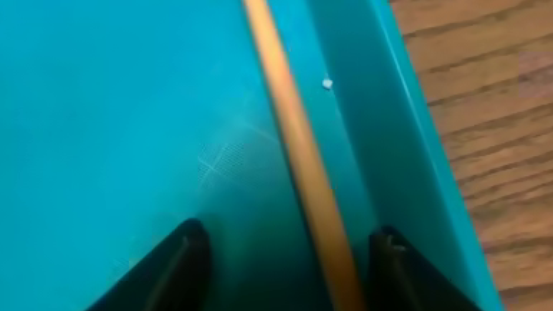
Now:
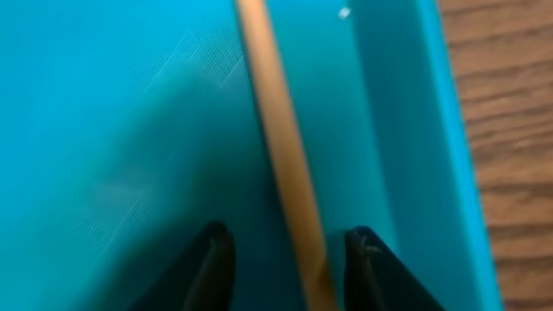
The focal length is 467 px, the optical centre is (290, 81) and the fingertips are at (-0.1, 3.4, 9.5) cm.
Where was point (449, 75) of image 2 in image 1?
[435, 135]
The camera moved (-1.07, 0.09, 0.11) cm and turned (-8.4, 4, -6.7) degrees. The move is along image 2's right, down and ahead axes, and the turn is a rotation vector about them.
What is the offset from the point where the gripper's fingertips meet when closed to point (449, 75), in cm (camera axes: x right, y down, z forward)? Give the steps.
Same point in image 1: (435, 135)
Lens distortion: small
Corrected for the turn = (435, 135) rotated by (8.4, -4, 6.7) degrees = (396, 80)
Parallax in x = 396 - 449 = -53 px
Pixels from centre = 396 - 290 = 106 px
Depth = (focal length * move right - pixels from centre * move ahead) / parallax = (467 * (-1.07) - 106 * 0.11) / (-53) = (-499.69 - 11.66) / (-53) = -511.35 / (-53) = 9.6 cm
Right of the camera = (x - centre x) * depth / focal length = (449 - 290) * 9.6 / 467 = 3.3 cm
Down from the camera = (y - centre y) * depth / focal length = (75 - 81) * 9.6 / 467 = -0.1 cm
From the fingertips = (right, down, depth) - fingertips = (3.3, -0.1, 9.6) - (-0.1, 3.4, 9.5) = (3.4, -3.5, 0.1) cm
Would the fingertips close on that exact spot? no
